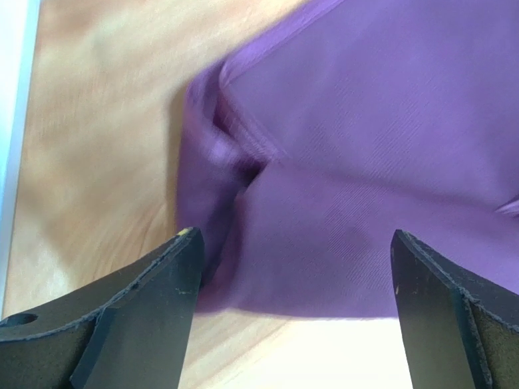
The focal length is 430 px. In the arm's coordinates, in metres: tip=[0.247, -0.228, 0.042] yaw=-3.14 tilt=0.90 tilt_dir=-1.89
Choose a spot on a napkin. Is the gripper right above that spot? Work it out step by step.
Napkin: at (406, 143)
Going straight down, the gripper lands at: (273, 231)
Offset right in the picture ≈ 0.070 m
Offset up in the picture ≈ 0.038 m
Picture right, in the arm's axes = (cos(yaw), sin(yaw)) = (cos(-3.14), sin(-3.14)) = (-1.000, -0.002)
Picture up, in the arm's axes = (-sin(yaw), cos(yaw)) = (0.002, -1.000)
Move = offset right × picture right + offset up × picture up = 0.070 × (-1.000, -0.002) + 0.038 × (0.002, -1.000) = (-0.070, -0.038) m
Target = tip + move = (0.247, -0.228) + (-0.070, -0.038) = (0.177, -0.266) m
Distance to move = √((-0.070)² + (-0.038)²) = 0.080 m
Lined up (within 0.02 m)? 0.080 ≥ 0.02, so no
